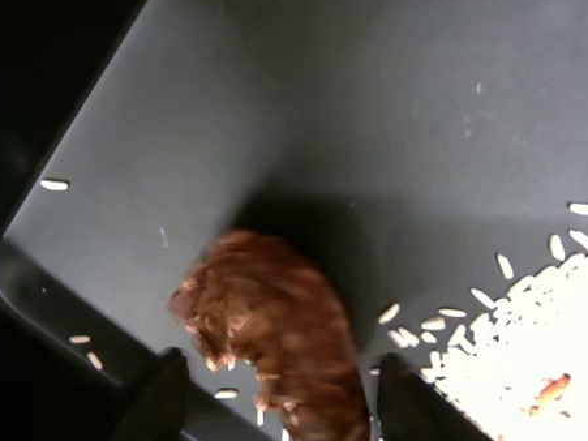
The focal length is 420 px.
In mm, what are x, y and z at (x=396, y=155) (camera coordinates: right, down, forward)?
(23, -15, 96)

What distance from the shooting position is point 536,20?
84mm

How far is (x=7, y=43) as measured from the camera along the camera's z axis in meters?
0.074

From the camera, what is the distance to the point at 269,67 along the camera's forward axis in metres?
0.092

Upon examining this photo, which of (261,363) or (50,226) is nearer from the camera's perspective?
(261,363)

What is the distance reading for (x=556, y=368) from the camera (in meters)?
0.107

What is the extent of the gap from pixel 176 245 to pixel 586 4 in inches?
4.07

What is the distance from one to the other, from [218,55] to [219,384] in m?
0.091

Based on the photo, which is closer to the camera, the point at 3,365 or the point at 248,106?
the point at 248,106

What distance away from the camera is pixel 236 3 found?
0.089 meters

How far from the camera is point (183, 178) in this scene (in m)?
0.103

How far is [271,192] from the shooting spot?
0.102m

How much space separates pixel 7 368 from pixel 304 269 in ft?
0.304

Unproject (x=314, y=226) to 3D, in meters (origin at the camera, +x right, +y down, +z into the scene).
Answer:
(0.005, 0.001, 0.104)

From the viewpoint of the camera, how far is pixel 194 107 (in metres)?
0.097

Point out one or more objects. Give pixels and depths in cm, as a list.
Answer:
- black tray [413, 128]: 9.4 cm
- brown food scrap [262, 326]: 8.9 cm

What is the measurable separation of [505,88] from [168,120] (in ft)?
0.244
